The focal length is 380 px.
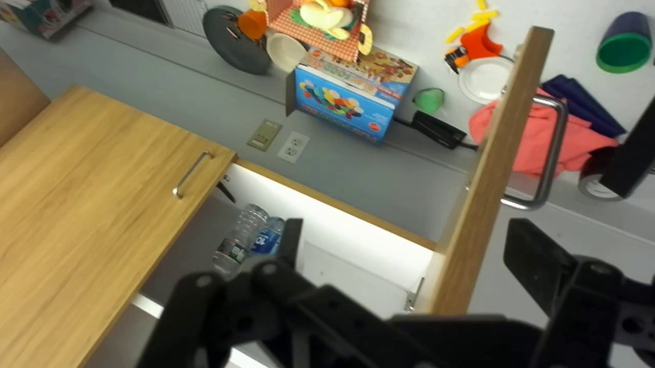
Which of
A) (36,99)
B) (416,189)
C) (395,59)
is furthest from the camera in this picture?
(416,189)

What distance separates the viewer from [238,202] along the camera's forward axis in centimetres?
97.7

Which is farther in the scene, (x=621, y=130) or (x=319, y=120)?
(x=319, y=120)

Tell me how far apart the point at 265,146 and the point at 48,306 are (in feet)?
2.34

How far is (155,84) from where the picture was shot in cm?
134.1

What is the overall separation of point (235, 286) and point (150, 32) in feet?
5.30

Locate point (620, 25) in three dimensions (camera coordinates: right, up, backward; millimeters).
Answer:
(524, 287, -674)

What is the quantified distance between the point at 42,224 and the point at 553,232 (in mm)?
1192

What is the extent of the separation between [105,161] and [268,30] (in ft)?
2.01

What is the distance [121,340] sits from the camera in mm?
798

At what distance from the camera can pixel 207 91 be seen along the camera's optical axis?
1.32 m

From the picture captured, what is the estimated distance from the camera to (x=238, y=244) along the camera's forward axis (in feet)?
2.92

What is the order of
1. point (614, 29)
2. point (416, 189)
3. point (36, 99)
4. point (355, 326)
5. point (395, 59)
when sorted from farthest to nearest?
point (416, 189) > point (395, 59) > point (36, 99) > point (614, 29) > point (355, 326)

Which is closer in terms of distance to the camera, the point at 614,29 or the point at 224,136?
the point at 614,29

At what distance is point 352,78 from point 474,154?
1.549 feet

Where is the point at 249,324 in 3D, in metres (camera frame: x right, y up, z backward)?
(-0.024, -0.043, -0.116)

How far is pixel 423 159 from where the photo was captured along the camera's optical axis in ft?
3.82

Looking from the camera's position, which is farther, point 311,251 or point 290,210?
point 311,251

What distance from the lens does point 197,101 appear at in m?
1.29

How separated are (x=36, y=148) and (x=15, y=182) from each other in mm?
81

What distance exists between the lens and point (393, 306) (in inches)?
36.49

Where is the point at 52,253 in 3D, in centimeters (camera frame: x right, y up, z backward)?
(-49.0, -12.3, -66.5)

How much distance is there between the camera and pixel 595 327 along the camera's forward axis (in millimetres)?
84
